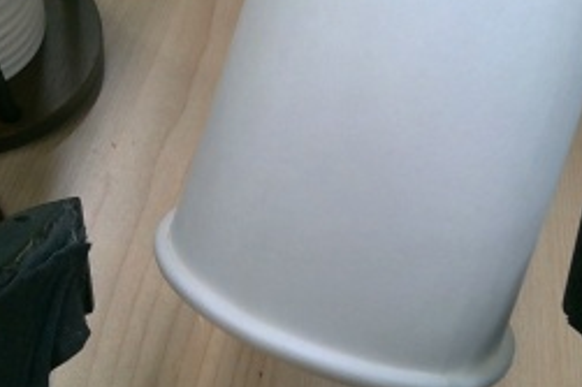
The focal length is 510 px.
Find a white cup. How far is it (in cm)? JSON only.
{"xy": [348, 232], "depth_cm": 5.9}
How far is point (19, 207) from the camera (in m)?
0.182
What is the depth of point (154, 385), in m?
0.168
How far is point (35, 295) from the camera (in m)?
0.071
